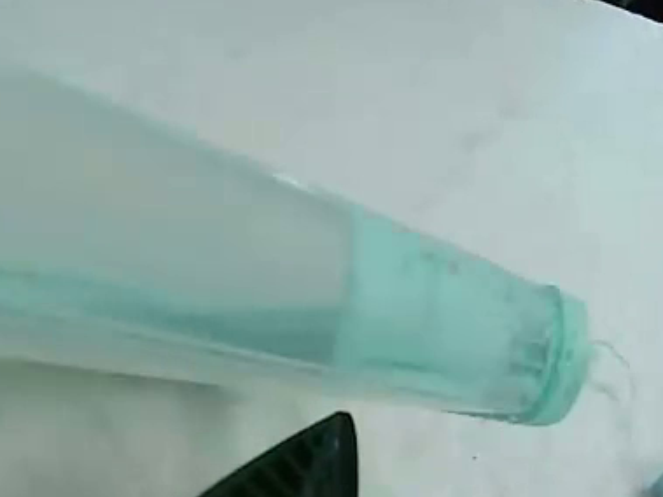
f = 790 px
Of the spot at (649, 102) and the spot at (627, 431), the more distant from the viewpoint is the spot at (649, 102).
Comparing how far the spot at (65, 382) and the spot at (261, 88) are from the camera, the farther is the spot at (261, 88).
The distance from the camera to the spot at (149, 424) is 0.213 m.
The spot at (30, 6) lies at roughly 0.320 m from the camera.
The spot at (649, 102) and the spot at (261, 88) are 0.174 m apart.
From the viewpoint of this photo, the spot at (438, 102) is 0.324 m away.
